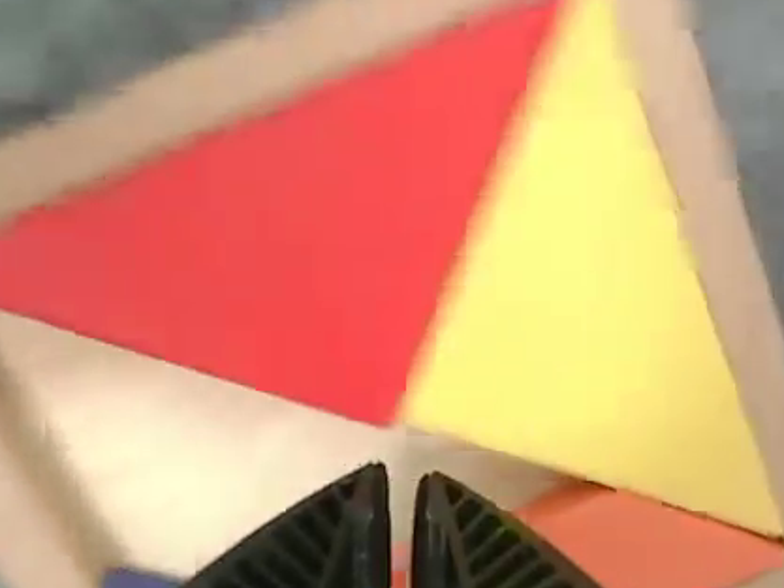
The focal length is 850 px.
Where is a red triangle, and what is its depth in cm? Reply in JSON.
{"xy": [275, 256], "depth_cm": 12.2}
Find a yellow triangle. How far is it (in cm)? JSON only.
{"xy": [572, 359], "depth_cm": 13.3}
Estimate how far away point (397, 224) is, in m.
0.123
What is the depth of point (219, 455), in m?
0.135
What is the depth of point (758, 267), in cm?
13.4
